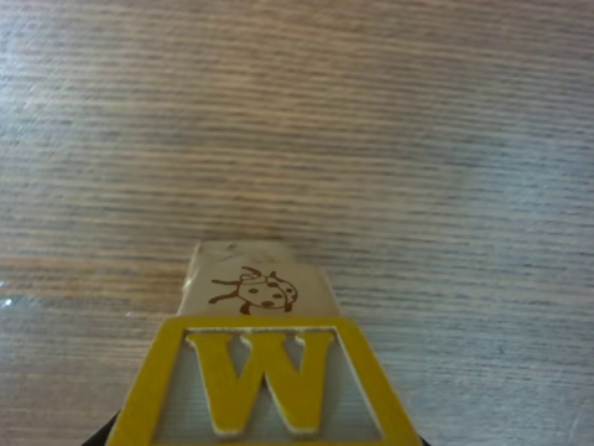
Along the camera's viewing axis, the ladybug drawing is 8.6 centimeters out.
The in-plane displacement between the gripper axis and the ladybug drawing amounts to 0.1 centimeters to the right and 2.2 centimeters up.
